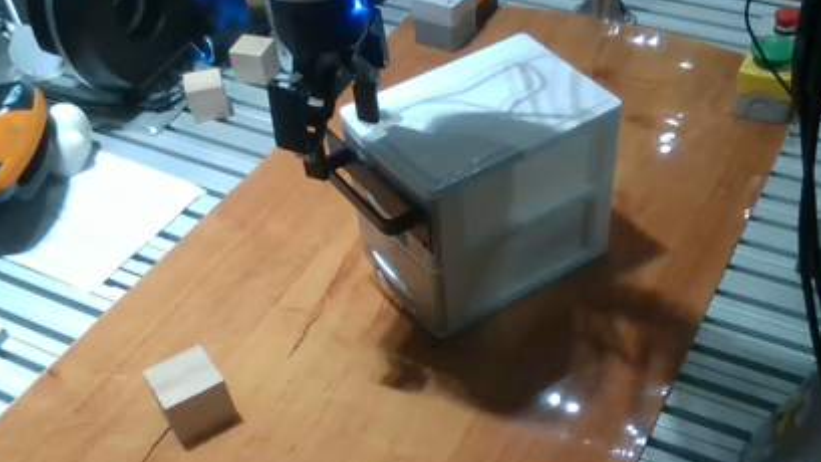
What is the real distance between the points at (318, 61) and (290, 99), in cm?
4.2
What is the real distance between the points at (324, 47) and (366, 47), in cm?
11.9
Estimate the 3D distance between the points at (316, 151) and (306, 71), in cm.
7.0
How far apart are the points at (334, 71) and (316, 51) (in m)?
0.032
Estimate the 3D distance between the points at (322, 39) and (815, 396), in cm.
46.9
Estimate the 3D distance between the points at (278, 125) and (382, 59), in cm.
13.5
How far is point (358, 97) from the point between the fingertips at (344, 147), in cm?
5.0
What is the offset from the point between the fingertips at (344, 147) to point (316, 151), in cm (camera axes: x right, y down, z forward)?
-1.7, 1.5, -5.4
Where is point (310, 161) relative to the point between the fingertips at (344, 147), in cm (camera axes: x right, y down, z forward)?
-2.2, 2.3, -5.2
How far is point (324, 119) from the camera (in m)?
0.758
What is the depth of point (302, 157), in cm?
78.1
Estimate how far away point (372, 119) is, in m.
0.854
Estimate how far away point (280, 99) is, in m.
0.724
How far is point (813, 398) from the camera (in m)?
0.713
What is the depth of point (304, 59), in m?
0.726
